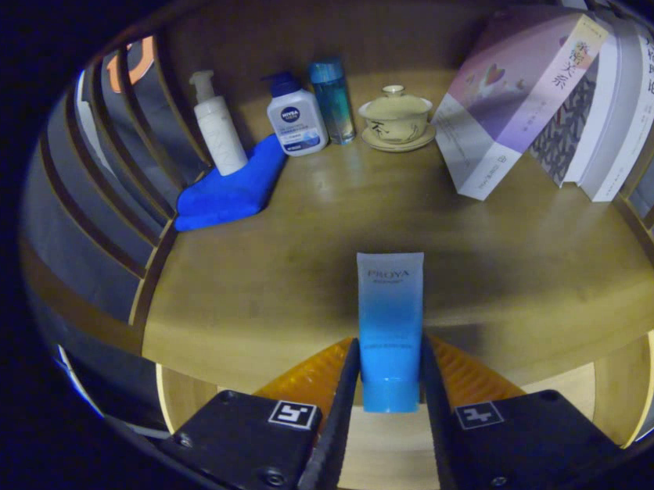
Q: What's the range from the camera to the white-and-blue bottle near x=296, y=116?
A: 261 millimeters
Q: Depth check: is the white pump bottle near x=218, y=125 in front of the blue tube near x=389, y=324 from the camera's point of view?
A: No
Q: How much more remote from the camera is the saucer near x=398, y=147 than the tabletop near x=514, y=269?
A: 108 millimeters
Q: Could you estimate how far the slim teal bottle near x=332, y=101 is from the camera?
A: 260 millimeters
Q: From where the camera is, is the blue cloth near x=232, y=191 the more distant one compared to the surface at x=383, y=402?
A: Yes
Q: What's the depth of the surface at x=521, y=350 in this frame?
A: 106 millimeters
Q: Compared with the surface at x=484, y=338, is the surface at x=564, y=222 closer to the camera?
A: No
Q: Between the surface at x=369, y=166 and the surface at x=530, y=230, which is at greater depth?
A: The surface at x=369, y=166
